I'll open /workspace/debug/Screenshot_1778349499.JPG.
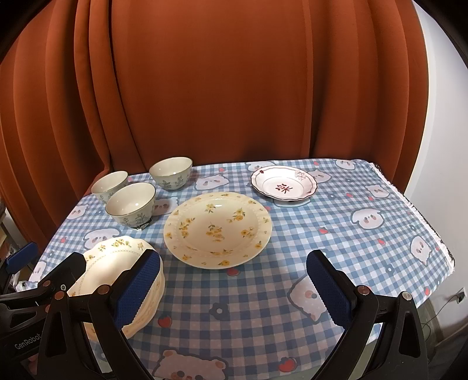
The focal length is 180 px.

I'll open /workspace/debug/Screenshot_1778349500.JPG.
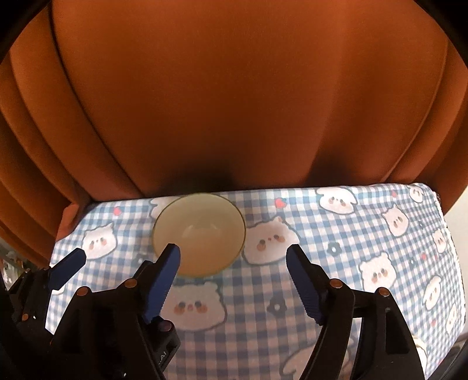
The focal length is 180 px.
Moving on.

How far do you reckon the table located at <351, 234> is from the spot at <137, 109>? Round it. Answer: 16 in
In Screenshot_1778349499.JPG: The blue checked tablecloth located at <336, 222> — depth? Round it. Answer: 14 in
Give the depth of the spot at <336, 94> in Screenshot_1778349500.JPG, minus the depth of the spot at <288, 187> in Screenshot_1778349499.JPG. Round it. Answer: -11 in
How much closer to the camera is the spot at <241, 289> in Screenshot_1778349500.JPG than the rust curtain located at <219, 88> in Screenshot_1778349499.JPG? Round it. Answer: 8 in
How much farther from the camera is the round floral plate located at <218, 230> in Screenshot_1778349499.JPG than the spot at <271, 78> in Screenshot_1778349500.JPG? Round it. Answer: 7 in
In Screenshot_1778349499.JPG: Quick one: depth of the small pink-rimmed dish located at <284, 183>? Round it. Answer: 19 in
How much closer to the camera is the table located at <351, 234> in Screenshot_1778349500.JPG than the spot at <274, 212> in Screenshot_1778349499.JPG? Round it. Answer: 5 in
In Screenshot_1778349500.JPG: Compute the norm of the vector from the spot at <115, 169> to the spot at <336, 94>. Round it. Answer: 15 in
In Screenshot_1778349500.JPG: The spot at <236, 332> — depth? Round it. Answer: 8 in
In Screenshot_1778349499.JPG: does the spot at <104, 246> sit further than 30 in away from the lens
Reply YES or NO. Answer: NO
